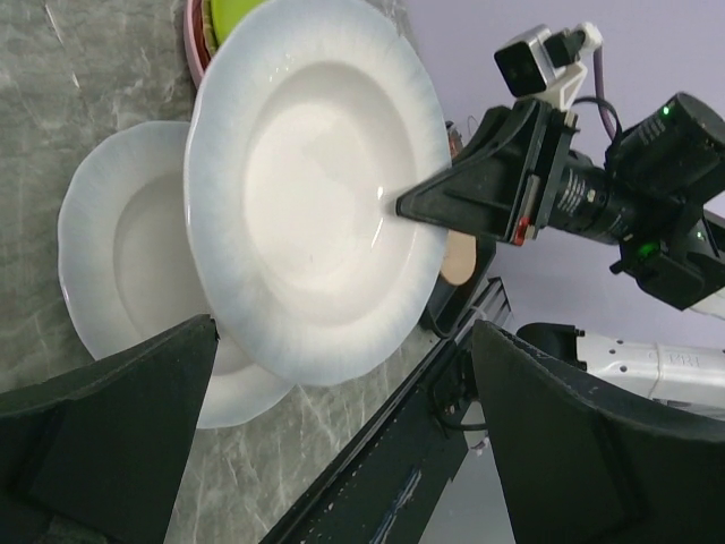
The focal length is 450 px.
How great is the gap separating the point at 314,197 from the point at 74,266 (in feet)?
0.427

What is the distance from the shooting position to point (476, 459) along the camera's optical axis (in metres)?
0.586

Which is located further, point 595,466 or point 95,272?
point 95,272

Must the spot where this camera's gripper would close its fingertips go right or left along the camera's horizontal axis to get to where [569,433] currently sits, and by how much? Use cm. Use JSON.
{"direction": "right", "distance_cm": 4.3}

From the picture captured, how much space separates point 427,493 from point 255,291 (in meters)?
0.364

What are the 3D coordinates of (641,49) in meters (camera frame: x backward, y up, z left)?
(-0.624, 0.321, -0.400)

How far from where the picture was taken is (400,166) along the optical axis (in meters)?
0.292

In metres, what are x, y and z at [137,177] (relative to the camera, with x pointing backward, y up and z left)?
(-0.239, 0.053, 0.121)

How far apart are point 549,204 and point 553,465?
250 mm

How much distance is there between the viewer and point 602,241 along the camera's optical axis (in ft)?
1.179

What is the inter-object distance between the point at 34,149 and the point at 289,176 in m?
0.132

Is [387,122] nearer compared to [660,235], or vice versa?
[387,122]

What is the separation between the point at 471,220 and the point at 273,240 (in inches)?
5.60

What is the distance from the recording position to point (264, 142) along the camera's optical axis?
0.762 ft

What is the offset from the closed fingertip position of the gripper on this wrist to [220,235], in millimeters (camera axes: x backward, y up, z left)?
(-34, 34, 52)

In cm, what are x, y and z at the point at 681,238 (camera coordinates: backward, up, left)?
(-33.3, 2.8, -24.3)

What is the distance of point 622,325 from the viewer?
2.495 ft

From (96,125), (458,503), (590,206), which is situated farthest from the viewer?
(458,503)

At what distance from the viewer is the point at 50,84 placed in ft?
0.794

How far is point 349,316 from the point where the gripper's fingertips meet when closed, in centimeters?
12.2

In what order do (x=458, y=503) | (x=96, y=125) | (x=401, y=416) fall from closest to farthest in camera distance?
(x=96, y=125), (x=401, y=416), (x=458, y=503)

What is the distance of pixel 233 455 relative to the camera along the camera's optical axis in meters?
0.291

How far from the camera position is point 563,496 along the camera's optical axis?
8.1 cm

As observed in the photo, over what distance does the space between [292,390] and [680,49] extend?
27.03 inches

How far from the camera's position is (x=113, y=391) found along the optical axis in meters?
0.088

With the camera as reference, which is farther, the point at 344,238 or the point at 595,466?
the point at 344,238

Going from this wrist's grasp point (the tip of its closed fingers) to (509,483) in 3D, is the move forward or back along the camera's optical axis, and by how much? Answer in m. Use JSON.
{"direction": "back", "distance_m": 0.039}
